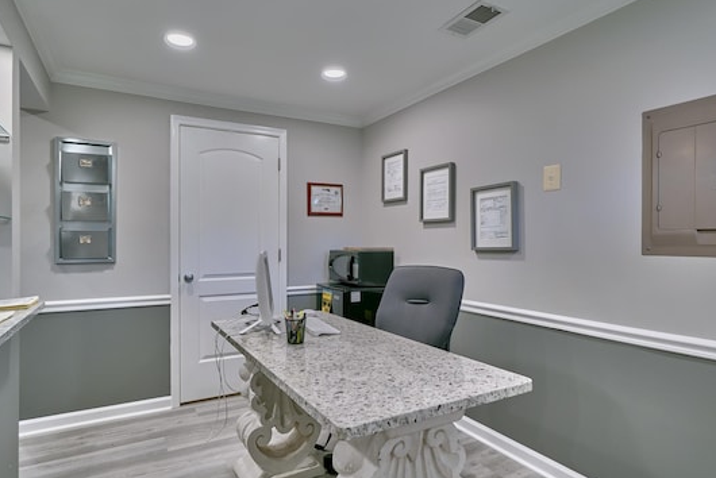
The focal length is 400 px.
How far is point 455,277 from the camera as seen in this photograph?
1.88 meters

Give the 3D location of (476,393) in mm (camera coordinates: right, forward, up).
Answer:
(327, 1107, -432)

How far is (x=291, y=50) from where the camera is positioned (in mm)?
2406

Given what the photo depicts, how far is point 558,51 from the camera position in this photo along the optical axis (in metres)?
2.19

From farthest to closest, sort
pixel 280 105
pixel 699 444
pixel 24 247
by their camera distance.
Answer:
pixel 280 105, pixel 24 247, pixel 699 444

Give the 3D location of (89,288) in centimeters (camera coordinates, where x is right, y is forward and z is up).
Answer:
(-185, 265, -34)

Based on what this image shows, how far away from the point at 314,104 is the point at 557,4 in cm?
190

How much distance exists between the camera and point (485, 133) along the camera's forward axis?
8.48ft

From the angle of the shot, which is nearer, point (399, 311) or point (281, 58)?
point (399, 311)

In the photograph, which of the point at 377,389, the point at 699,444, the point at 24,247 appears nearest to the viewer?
the point at 377,389

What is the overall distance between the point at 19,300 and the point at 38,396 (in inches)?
52.2

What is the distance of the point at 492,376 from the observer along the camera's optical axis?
126 centimetres

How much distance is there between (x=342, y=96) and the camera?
318cm

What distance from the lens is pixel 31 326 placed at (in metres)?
2.47

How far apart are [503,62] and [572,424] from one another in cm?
207

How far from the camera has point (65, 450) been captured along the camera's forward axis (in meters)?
2.25

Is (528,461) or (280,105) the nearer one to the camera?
(528,461)

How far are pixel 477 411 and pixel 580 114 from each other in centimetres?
186

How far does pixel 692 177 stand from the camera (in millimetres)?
1675

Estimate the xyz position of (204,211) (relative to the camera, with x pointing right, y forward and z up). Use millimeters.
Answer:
(-1202, 3059, 214)

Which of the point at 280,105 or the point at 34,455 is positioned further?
the point at 280,105

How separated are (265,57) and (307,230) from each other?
1489 mm

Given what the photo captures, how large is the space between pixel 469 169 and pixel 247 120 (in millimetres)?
1822
